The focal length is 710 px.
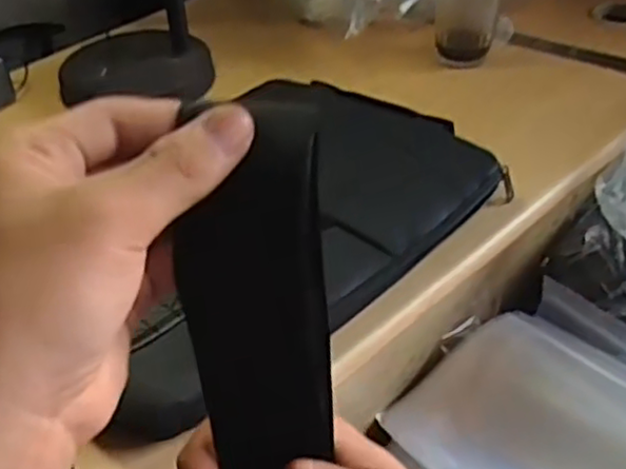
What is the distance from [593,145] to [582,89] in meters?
0.13

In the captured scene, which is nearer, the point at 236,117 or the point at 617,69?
the point at 236,117

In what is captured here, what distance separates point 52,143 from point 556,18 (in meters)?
0.80

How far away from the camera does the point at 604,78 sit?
774 mm

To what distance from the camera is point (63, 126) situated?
20.8cm

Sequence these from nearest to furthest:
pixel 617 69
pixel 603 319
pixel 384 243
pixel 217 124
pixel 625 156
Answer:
1. pixel 217 124
2. pixel 384 243
3. pixel 603 319
4. pixel 625 156
5. pixel 617 69

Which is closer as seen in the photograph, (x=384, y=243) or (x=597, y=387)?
(x=384, y=243)

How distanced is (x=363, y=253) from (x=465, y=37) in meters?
0.36

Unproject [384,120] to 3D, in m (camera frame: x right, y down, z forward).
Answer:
(0.061, -0.099, 0.641)

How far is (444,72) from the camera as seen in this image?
78.3cm

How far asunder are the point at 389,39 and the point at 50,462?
722 mm

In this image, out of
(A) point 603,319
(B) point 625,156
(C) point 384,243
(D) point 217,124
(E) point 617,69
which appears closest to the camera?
(D) point 217,124

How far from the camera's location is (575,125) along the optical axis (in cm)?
68.9

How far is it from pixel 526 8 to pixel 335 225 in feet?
1.63

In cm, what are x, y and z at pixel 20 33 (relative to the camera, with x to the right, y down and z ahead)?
(-57.7, -39.8, 136.4)

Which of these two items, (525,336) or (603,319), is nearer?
(603,319)

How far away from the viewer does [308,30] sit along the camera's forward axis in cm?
87.2

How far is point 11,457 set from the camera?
0.542ft

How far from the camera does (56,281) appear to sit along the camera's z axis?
169 millimetres

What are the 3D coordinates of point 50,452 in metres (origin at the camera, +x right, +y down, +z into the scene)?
(-0.069, 0.057, 0.177)

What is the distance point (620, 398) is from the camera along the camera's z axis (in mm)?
585

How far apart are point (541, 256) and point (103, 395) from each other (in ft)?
1.95

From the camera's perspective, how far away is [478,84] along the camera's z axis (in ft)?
2.53
